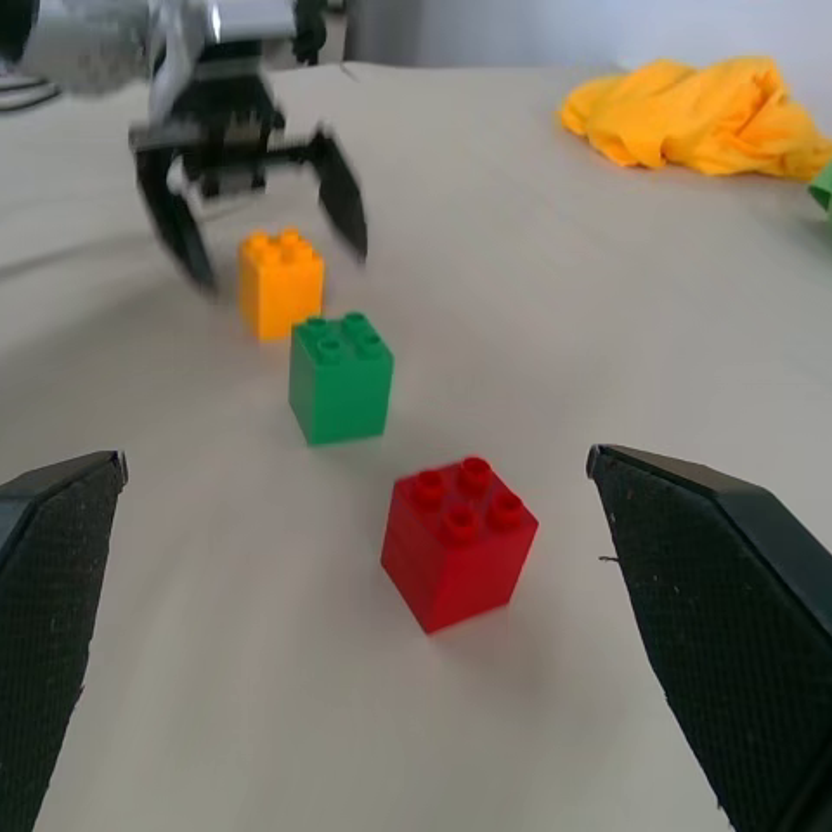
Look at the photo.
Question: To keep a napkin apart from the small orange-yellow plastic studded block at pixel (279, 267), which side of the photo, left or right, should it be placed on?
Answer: right

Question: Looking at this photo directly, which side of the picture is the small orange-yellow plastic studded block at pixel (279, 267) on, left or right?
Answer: left

